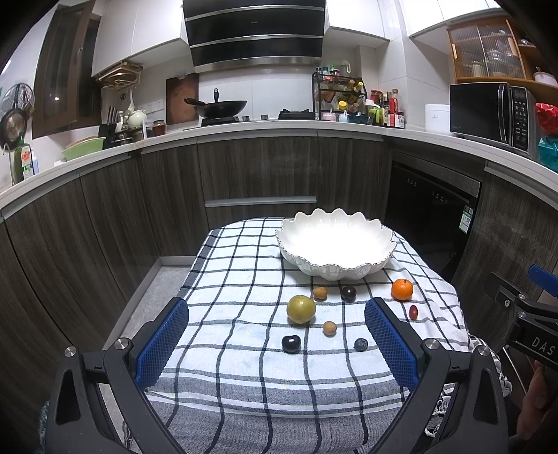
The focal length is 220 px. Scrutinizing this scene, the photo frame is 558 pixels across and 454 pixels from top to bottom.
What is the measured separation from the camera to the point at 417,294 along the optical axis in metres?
0.357

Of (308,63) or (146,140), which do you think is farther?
(308,63)

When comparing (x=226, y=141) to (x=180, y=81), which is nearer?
(x=226, y=141)

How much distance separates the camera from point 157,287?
108.7cm

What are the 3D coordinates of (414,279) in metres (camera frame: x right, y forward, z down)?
(0.298, 0.386, 0.090)

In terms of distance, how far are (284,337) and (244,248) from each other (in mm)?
304

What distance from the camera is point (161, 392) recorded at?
0.211m

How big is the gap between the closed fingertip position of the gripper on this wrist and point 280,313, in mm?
251

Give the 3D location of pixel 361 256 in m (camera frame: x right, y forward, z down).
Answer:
(0.211, 0.499, 0.044)

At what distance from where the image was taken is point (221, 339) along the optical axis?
30.8 centimetres

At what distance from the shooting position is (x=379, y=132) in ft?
2.910

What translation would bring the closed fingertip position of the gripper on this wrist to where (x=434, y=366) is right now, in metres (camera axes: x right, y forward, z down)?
(0.055, -0.082, 0.009)

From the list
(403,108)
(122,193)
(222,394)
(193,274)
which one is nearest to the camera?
(222,394)

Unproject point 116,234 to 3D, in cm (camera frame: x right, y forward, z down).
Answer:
(-75.8, 80.1, -1.9)

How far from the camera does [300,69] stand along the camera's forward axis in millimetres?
1167

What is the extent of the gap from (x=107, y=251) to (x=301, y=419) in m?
0.964

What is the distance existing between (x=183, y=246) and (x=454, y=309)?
128.8 cm

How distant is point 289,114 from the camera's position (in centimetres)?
104.5

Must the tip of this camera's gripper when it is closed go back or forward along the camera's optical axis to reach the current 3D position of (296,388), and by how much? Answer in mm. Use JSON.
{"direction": "forward", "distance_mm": 101}

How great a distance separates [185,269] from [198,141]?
76.9 centimetres

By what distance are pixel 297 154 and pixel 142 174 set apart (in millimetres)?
844

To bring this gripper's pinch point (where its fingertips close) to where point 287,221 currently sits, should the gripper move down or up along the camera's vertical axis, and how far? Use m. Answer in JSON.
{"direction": "up", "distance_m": 0.078}

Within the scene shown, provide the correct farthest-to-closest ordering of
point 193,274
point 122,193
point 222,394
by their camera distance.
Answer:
point 122,193 > point 193,274 > point 222,394

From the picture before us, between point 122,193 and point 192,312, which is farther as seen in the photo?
point 122,193

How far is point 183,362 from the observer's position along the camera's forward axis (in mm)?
261

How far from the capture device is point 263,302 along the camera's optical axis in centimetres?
38.8

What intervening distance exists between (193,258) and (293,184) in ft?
2.440
